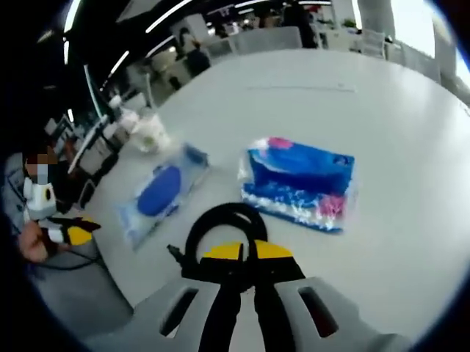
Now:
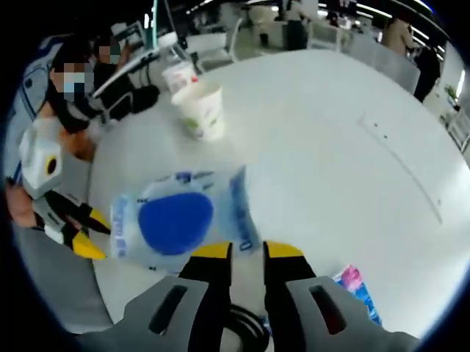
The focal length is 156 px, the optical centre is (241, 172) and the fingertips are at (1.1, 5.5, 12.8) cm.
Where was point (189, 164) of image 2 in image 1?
[158, 163]
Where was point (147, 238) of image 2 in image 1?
[147, 211]
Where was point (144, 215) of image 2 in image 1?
[141, 203]
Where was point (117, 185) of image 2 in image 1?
[114, 205]
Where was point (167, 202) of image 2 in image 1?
[153, 185]
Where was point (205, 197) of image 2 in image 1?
[173, 165]
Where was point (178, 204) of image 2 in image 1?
[160, 181]
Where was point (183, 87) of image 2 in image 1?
[135, 125]
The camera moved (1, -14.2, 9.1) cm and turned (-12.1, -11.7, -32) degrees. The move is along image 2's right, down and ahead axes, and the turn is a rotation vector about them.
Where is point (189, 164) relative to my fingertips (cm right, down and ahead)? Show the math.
Match in image 1: (158, 163)
Lens distortion: too large to triangulate
Estimated depth ≈ 21.9 cm
Right of the camera ≈ -7.6 cm
Down from the camera ≈ -1.1 cm
Offset = (right, down, depth) − fingertips = (-7.6, -1.1, 21.9) − (1.1, 5.5, 12.8) = (-8.7, -6.6, 9.1) cm
Between the fingers? no
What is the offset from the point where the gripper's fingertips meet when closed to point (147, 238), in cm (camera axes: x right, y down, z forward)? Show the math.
Match in image 1: (147, 211)
Lens distortion: too large to triangulate
Estimated depth ≈ 15.4 cm
Right of the camera ≈ -11.6 cm
Down from the camera ≈ 8.2 cm
Offset = (right, down, depth) − fingertips = (-11.6, 8.2, 15.4) − (1.1, 5.5, 12.8) = (-12.7, 2.7, 2.6) cm
Between the fingers? no
